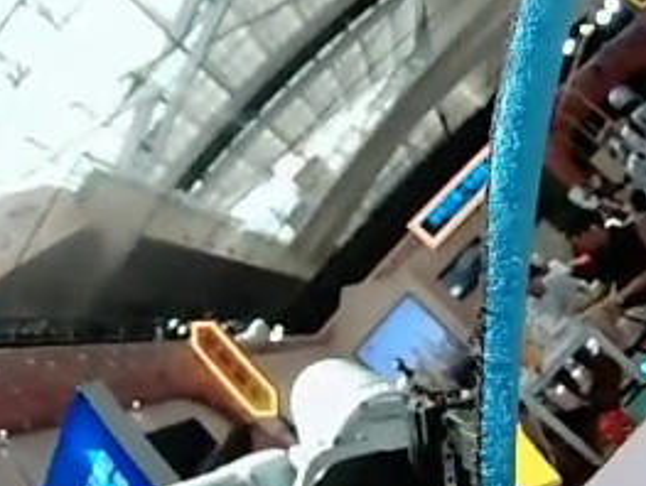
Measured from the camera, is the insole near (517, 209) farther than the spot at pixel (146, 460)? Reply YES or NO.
NO
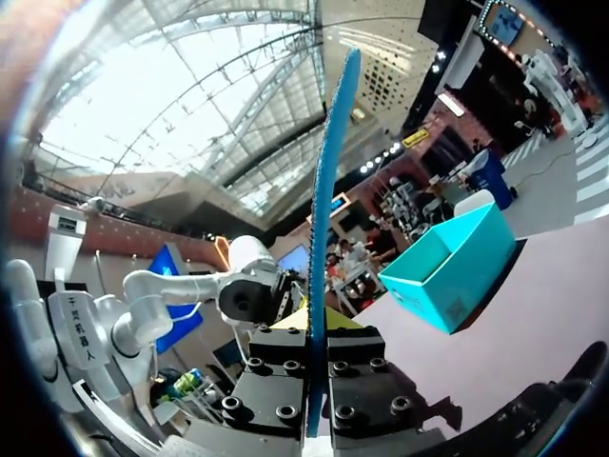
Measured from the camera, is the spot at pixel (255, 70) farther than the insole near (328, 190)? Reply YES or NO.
YES
